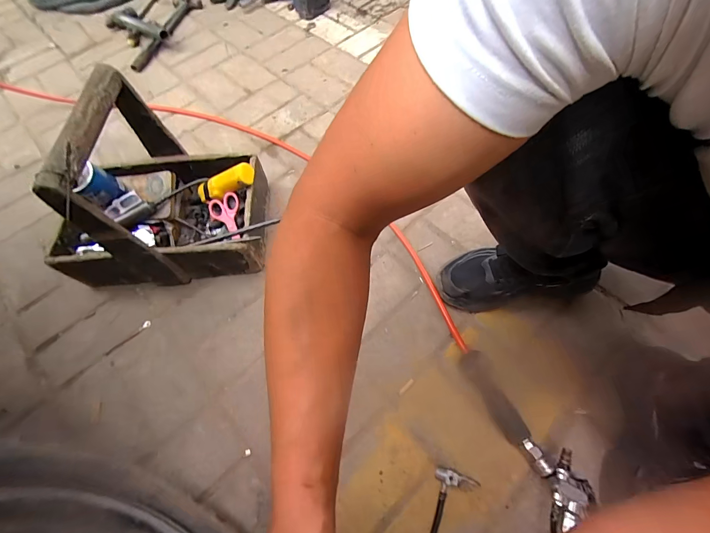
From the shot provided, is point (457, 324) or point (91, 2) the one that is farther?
point (91, 2)

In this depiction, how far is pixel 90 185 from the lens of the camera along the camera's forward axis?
571 millimetres

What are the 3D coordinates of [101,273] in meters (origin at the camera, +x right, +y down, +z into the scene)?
(-0.453, 0.012, 0.570)

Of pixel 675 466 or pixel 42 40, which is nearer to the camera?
pixel 675 466

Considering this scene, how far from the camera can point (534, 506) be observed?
0.43 m

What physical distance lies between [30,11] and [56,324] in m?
1.36

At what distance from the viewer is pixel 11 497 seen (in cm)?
26.3

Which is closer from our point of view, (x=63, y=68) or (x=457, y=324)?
(x=457, y=324)

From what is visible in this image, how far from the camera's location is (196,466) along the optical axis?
475 millimetres

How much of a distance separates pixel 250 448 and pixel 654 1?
587mm

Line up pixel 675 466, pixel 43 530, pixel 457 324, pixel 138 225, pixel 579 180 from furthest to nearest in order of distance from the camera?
pixel 138 225, pixel 457 324, pixel 675 466, pixel 43 530, pixel 579 180

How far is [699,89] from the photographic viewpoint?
13.7 cm

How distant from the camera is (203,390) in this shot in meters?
0.52

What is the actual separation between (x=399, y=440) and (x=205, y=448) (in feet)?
0.97

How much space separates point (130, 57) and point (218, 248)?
969 millimetres

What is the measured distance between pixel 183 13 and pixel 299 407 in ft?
4.58

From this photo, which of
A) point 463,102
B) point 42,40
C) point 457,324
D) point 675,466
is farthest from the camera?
point 42,40

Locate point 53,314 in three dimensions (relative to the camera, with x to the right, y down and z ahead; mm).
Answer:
(-569, 90, 603)

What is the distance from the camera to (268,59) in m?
0.94

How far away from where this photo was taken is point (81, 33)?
1056 mm

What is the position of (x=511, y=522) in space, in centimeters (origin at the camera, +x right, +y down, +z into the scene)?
(21.0, 34.3, 42.7)

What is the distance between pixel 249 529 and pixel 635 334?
0.65m

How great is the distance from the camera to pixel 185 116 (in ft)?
2.78
